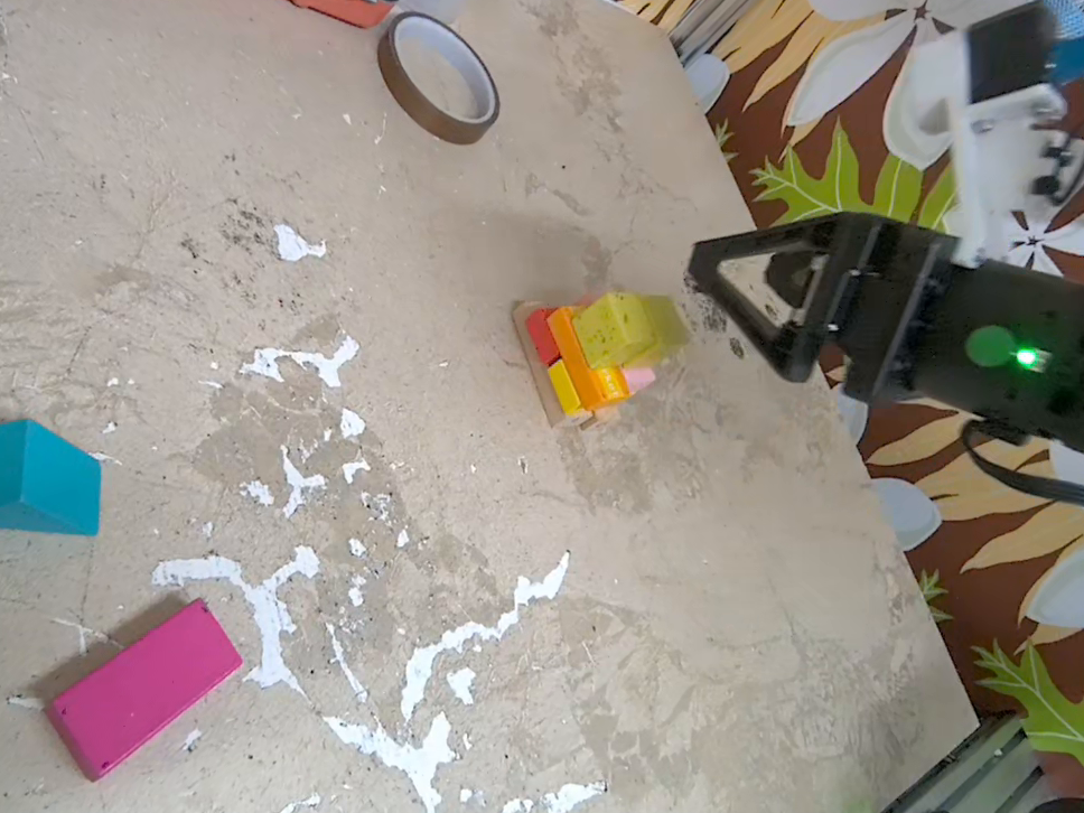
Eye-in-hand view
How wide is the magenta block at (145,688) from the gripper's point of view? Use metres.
0.029 metres
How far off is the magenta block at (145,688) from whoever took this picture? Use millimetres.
261 millimetres
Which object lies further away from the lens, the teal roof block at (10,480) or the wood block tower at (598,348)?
the wood block tower
